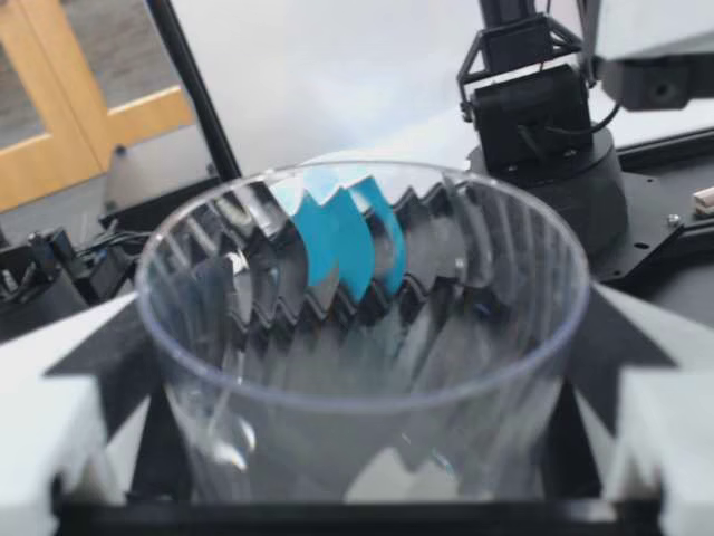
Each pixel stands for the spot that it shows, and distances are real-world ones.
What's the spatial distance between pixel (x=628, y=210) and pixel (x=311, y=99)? 39.4 centimetres
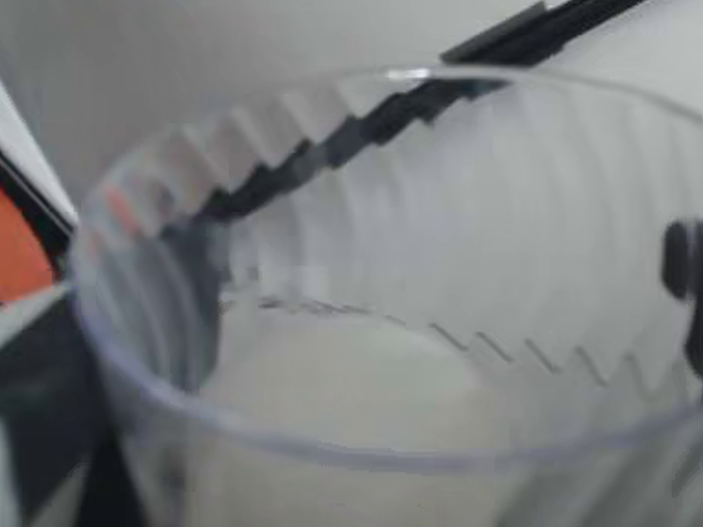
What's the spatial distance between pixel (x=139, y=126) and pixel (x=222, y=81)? 8.1 centimetres
